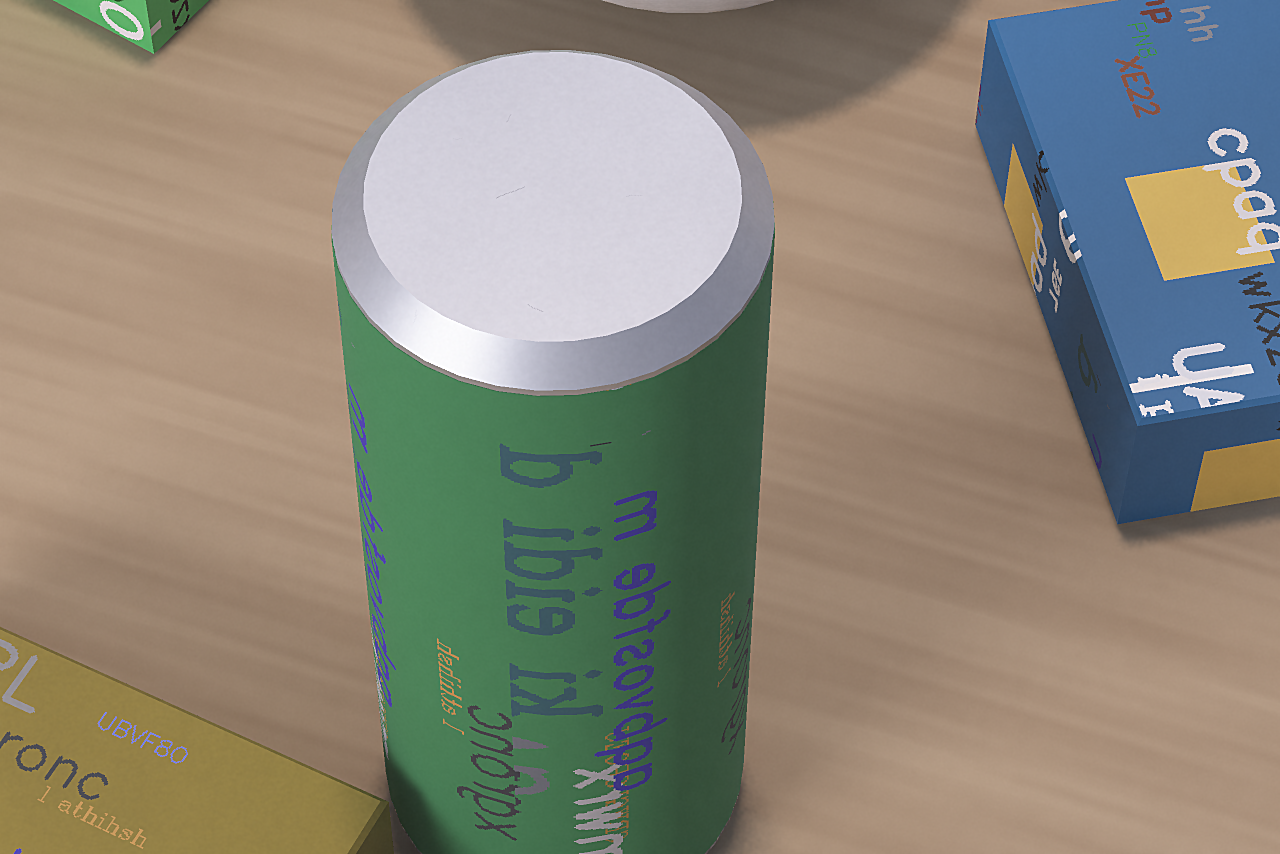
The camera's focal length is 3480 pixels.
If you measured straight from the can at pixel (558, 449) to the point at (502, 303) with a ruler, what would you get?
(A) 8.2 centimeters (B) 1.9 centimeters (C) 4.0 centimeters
B
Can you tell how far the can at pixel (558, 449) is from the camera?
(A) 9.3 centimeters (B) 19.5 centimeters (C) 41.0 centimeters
C
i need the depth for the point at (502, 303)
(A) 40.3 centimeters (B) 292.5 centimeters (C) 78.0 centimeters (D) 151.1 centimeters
A
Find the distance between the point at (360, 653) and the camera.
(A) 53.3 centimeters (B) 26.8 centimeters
A
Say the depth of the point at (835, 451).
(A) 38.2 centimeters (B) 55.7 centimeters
B
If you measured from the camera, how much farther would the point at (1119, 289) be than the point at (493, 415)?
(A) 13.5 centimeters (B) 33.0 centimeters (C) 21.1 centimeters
A
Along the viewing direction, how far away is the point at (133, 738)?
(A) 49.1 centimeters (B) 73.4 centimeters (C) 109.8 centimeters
A
